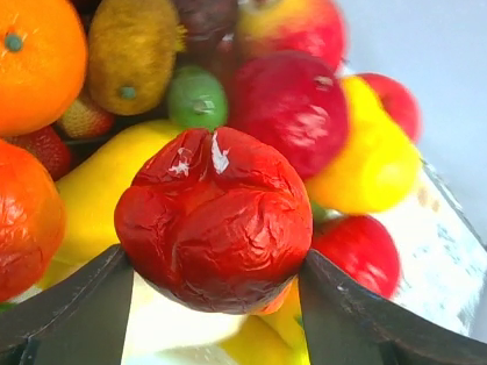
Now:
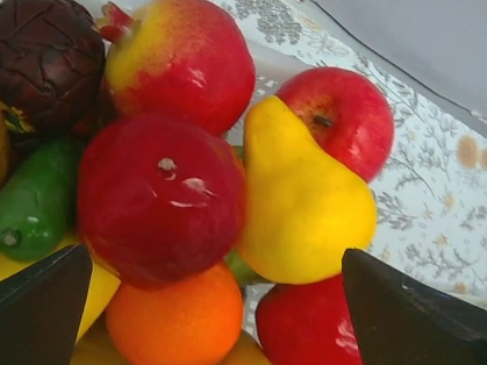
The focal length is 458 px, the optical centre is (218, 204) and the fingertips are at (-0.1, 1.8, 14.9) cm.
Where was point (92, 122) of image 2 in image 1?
[212, 62]
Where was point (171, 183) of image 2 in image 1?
[324, 93]
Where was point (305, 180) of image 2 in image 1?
[382, 132]
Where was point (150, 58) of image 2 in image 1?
[291, 19]
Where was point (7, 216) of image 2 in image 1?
[198, 90]
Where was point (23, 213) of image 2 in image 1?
[211, 91]
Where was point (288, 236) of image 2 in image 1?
[367, 169]
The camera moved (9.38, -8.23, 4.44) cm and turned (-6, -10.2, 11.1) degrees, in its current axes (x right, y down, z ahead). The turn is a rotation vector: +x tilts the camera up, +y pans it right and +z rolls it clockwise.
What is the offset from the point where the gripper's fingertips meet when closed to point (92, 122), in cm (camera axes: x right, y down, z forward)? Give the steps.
In image 1: (212, 62)
Lens distortion: small
Without the rotation = (212, 62) rotated by (6, 10.2, -11.1) degrees = (262, 2)
Shift in x = 262 - 92 = 170 px
Pixels from centre = 262 - 218 = 44 px
Depth = (focal length * move right - pixels from centre * move ahead) / shift = (458 * 9.38 - 44 * 4.44) / 170 = (4296.04 - 195.36) / 170 = 4100.68 / 170 = 24.1 cm
Right of the camera = (x - centre x) * depth / focal length = (92 - 218) * 24.1 / 458 = -6.6 cm
Down from the camera = (y - centre y) * depth / focal length = (122 - 204) * 24.1 / 458 = -4.3 cm
From the fingertips = (right, down, depth) - fingertips = (-6.6, -4.3, 24.1) - (-0.1, 1.8, 14.9) = (-6.5, -6.1, 9.2) cm
Between the fingers? no
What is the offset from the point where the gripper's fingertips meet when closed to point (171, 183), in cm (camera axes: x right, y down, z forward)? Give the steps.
In image 1: (324, 93)
Lens distortion: small
Without the rotation = (324, 93) rotated by (6, 10.2, -11.1) degrees = (388, 4)
Shift in x = 388 - 171 = 217 px
Pixels from centre = 388 - 218 = 170 px
Depth = (focal length * move right - pixels from centre * move ahead) / shift = (458 * 9.38 - 170 * 4.44) / 217 = (4296.04 - 754.8) / 217 = 3541.24 / 217 = 16.3 cm
Right of the camera = (x - centre x) * depth / focal length = (171 - 218) * 16.3 / 458 = -1.7 cm
Down from the camera = (y - centre y) * depth / focal length = (183 - 204) * 16.3 / 458 = -0.7 cm
From the fingertips = (right, down, depth) - fingertips = (-1.7, -0.7, 16.3) - (-0.1, 1.8, 14.9) = (-1.6, -2.5, 1.4) cm
Between the fingers? no
